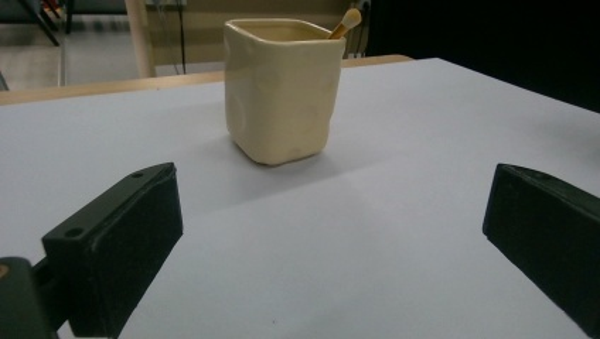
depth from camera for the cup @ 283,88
23.3 cm.
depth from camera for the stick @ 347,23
24.3 cm.
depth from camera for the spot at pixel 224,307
17.1 cm.
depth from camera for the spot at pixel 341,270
20.0 cm.
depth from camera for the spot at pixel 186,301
17.2 cm.
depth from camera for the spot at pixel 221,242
20.8 cm.
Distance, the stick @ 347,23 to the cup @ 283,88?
7.5 cm.
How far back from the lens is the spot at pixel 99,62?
242.7 cm.
